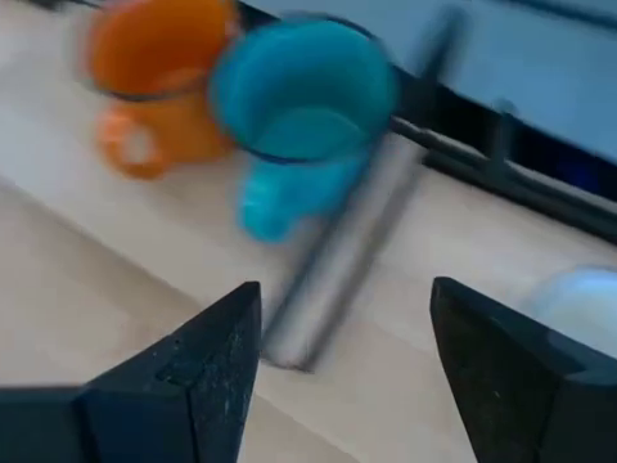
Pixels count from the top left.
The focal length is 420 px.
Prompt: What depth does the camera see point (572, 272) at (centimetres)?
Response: Depth: 33.5cm.

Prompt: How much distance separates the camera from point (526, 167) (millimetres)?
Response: About 352mm from the camera.

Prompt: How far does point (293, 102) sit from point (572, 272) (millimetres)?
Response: 260mm or so.

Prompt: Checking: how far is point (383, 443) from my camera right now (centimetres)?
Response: About 30.5cm from the camera.

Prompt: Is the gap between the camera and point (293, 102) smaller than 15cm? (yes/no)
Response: No.

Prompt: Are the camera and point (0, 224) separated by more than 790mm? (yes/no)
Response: No.

